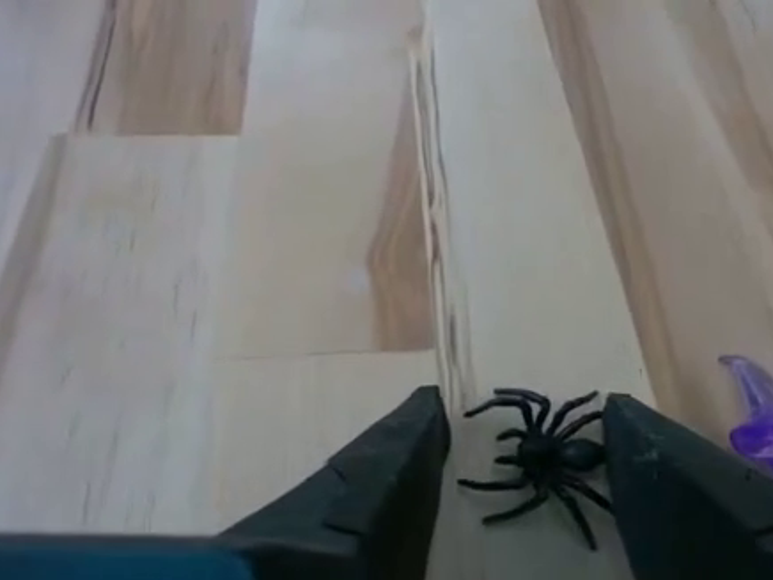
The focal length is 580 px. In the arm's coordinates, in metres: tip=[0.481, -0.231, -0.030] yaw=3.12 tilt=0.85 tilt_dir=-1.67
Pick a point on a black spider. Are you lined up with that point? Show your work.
Black spider: at (538, 460)
Spot straight below the gripper: (523, 433)
Error right in the picture: about 0.003 m
Error up in the picture: about -0.006 m
Picture right, in the arm's axes = (cos(yaw), sin(yaw)) = (cos(3.12), sin(3.12)) = (-1.000, 0.022)
Picture up, in the arm's axes = (-sin(yaw), cos(yaw)) = (-0.022, -1.000)
Move = error right * picture right + error up * picture up = 0.003 * (-1.000, 0.022) + (-0.006) * (-0.022, -1.000) = (-0.003, 0.006) m
Goal = tip + move = (0.481, -0.231) + (-0.003, 0.006) = (0.478, -0.225) m
Length of the move = sqrt((-0.003)^2 + 0.006^2) = 0.007 m
Lined up (within 0.02 m)? 0.007 < 0.02, so yes
